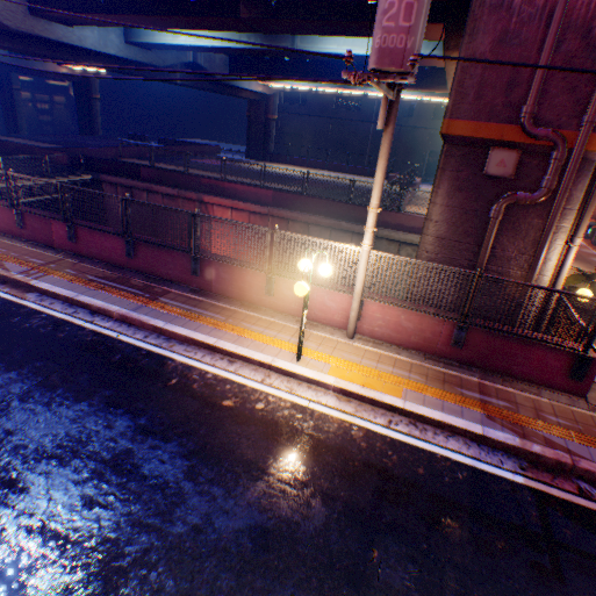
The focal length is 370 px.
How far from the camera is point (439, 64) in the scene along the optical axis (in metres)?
16.4

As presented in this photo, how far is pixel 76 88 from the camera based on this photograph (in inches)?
1866

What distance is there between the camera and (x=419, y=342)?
8.71 meters

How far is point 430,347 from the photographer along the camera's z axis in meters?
8.67

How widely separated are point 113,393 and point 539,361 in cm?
850

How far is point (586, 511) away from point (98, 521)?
6881mm

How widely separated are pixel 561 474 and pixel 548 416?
126cm

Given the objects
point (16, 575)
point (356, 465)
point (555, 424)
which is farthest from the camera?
point (555, 424)

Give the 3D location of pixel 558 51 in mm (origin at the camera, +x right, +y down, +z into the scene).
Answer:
(5064, -4808, 6953)

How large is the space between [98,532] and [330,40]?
63.7ft

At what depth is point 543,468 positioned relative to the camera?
251 inches

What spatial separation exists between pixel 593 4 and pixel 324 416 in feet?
29.7

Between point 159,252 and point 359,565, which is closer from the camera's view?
point 359,565

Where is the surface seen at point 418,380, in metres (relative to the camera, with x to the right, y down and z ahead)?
(2.52, 1.69, 7.86)

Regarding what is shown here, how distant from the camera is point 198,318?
29.8 feet

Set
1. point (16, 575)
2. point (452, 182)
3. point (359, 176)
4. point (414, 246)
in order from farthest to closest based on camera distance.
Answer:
point (359, 176) > point (414, 246) > point (452, 182) > point (16, 575)

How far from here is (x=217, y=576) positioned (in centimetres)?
445

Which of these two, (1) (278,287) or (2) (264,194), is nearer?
(1) (278,287)

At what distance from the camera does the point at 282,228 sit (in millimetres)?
20457

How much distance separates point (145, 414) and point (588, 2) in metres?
10.9

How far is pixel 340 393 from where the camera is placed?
7.46 m

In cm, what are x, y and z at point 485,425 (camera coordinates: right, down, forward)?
(337, 228, 686)

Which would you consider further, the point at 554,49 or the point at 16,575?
the point at 554,49
